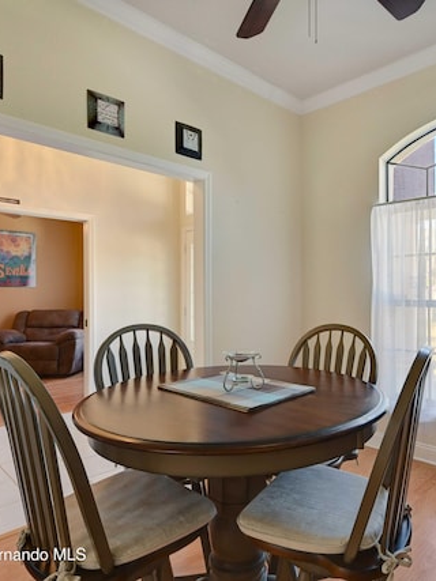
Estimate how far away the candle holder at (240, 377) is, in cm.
171.9
